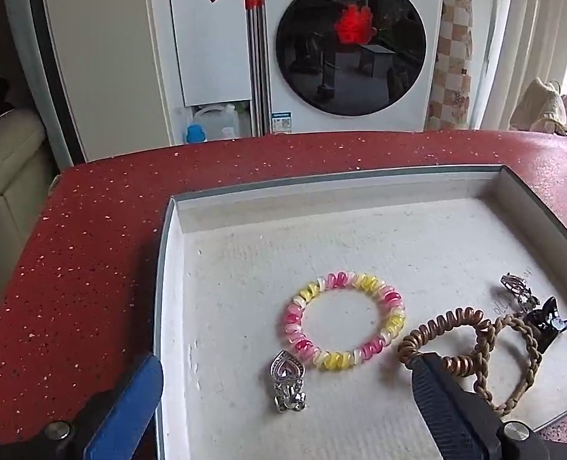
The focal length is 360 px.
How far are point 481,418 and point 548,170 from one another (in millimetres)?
413

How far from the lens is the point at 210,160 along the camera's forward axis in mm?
361

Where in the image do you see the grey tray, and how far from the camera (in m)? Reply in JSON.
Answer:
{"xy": [166, 268], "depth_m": 0.208}

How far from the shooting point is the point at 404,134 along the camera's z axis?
1.317 ft

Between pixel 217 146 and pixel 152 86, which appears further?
pixel 152 86

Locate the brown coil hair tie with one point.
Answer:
[444, 327]

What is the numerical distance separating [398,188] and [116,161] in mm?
297

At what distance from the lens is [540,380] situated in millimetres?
164

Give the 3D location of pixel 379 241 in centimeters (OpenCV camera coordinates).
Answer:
(7.0, 0.8, 25.8)

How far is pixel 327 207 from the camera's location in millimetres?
281

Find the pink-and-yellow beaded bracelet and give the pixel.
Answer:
(345,321)

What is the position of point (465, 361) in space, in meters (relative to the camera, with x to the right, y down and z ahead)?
(0.096, 0.068, 0.164)

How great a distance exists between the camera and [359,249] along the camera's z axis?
0.830 ft

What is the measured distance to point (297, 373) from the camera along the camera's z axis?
0.583 feet

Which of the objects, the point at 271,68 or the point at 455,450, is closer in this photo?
the point at 455,450

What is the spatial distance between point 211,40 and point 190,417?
3.644ft

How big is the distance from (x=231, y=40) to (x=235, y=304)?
3.410 ft

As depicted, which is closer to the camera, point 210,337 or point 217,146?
point 210,337

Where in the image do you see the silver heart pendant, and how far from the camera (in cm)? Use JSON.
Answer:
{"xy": [286, 381], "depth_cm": 17.3}

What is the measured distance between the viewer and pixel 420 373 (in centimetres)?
9.8

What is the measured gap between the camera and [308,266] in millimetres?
242
